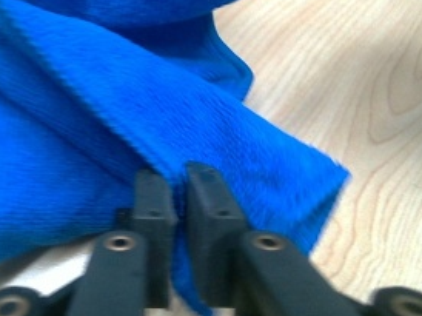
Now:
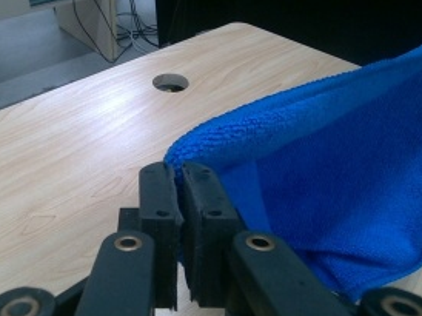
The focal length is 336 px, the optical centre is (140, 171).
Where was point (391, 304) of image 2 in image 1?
on the gripper
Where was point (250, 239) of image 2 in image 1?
on the gripper
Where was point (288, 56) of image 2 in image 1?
out of view
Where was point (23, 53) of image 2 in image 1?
out of view
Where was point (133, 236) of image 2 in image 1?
on the gripper
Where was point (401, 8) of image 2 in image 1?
out of view
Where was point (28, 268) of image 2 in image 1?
out of view
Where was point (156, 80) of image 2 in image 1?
out of view
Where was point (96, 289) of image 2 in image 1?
on the gripper
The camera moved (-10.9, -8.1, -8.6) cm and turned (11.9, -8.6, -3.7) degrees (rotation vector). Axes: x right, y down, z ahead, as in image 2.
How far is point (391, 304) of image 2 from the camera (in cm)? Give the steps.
Match in image 1: it moves with the camera, so can't triangulate
Depth by eye ~ 5.6 cm
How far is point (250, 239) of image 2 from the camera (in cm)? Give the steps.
Match in image 1: it moves with the camera, so can't triangulate
Depth by eye ~ 7.0 cm
